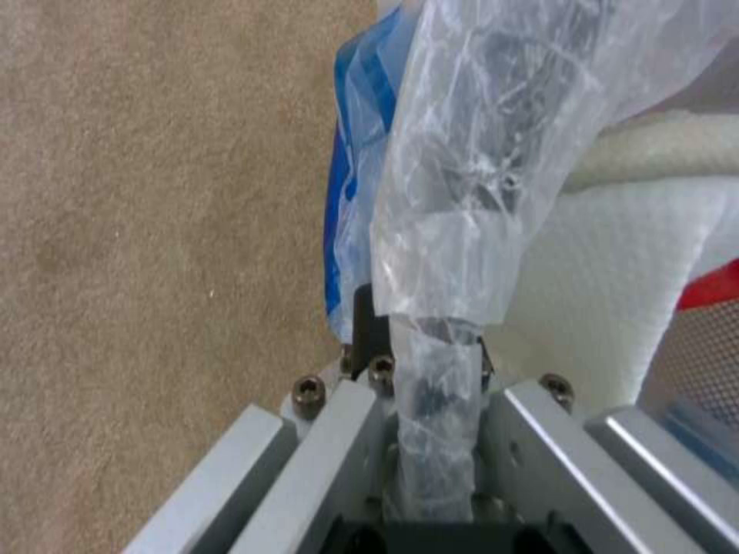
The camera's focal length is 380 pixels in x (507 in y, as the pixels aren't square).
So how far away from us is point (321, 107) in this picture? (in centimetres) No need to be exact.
From the viewpoint of this photo, point (321, 107) is 44 centimetres away.
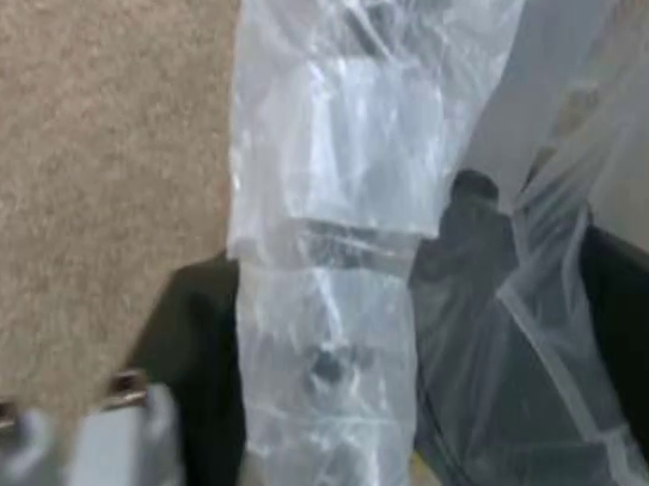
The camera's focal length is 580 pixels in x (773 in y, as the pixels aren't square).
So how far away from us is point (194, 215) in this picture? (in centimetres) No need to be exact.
From the viewpoint of this photo, point (194, 215) is 32 centimetres away.
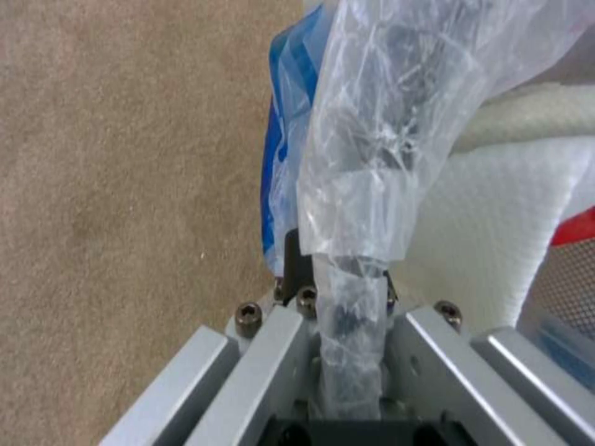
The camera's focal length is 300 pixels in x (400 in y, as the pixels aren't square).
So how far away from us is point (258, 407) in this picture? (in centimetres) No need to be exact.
From the viewpoint of this photo, point (258, 407) is 7 centimetres away.
